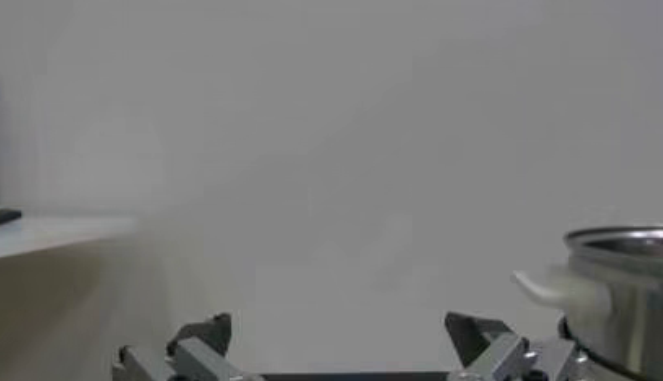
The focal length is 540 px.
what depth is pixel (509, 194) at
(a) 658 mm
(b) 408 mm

a

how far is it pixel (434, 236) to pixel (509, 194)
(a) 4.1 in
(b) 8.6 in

a

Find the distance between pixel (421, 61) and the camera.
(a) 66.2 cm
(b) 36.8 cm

a

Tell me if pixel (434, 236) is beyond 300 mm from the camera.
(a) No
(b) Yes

b

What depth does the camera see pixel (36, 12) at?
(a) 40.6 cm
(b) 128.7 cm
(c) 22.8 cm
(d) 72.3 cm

d

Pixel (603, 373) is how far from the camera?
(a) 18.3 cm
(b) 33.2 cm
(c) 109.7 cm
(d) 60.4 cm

b

